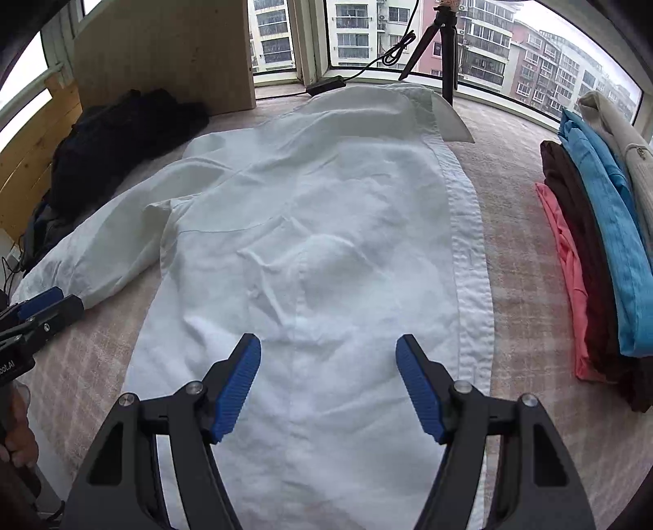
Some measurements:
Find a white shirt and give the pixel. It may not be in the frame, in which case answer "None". (318, 212)
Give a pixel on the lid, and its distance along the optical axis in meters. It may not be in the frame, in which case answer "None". None
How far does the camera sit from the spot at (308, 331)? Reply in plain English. The camera is separated from the spot at (308, 331) by 0.125 m.
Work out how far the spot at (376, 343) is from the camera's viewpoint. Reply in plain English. Relative to the camera, the spot at (376, 343) sits at a depth of 0.121 m.
